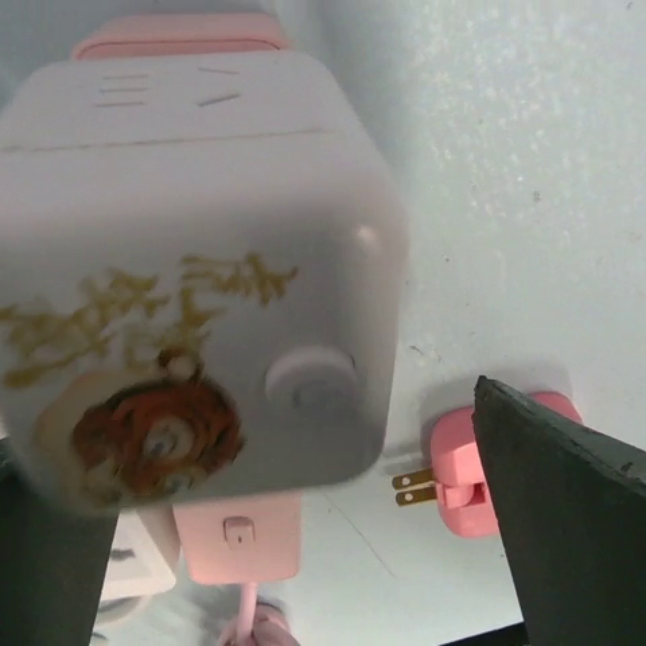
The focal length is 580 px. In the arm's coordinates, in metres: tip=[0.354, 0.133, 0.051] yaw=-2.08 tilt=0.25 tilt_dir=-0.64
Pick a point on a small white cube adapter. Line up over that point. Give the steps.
Small white cube adapter: pixel (164, 248)
Spot straight below the gripper: (300, 304)
Gap right in the picture ≈ -0.016 m
Gap up in the picture ≈ 0.072 m
Picture right, in the arm's axes = (cos(yaw), sin(yaw)) = (cos(-2.08), sin(-2.08)) = (-0.487, -0.873)
Picture up, in the arm's axes = (-sin(yaw), cos(yaw)) = (0.873, -0.487)
Move = gap right × picture right + gap up × picture up = -0.016 × (-0.487, -0.873) + 0.072 × (0.873, -0.487) = (0.071, -0.021) m
Target = tip + move = (0.354, 0.133) + (0.071, -0.021) = (0.425, 0.112) m
Length of the move = √(0.071² + (-0.021)²) = 0.074 m
Lined up already (within 0.02 m)? 0.074 ≥ 0.02, so no
